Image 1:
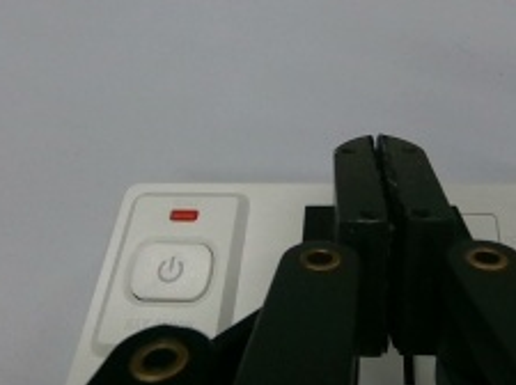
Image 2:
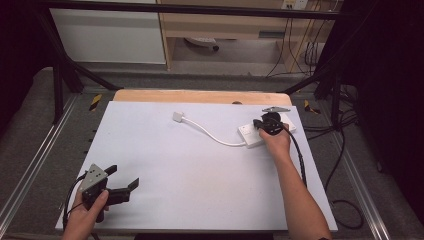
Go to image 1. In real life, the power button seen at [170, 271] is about 1.8 cm long.
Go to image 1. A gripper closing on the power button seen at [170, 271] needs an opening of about 1.3 cm.
